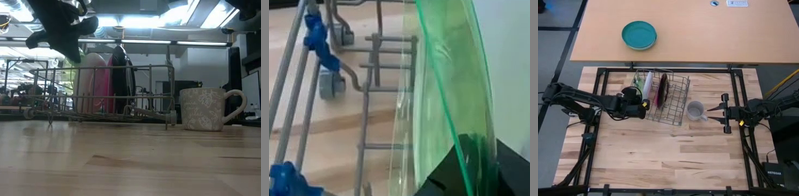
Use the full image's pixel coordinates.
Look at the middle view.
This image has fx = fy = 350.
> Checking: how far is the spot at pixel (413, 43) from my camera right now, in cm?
About 34.9 cm
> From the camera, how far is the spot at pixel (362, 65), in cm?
About 32.9 cm
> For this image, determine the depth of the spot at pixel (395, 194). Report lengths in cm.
About 27.1 cm
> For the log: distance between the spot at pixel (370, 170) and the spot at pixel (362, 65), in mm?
About 101 mm
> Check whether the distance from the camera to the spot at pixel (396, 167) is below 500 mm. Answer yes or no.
Yes
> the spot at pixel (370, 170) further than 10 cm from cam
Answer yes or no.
Yes
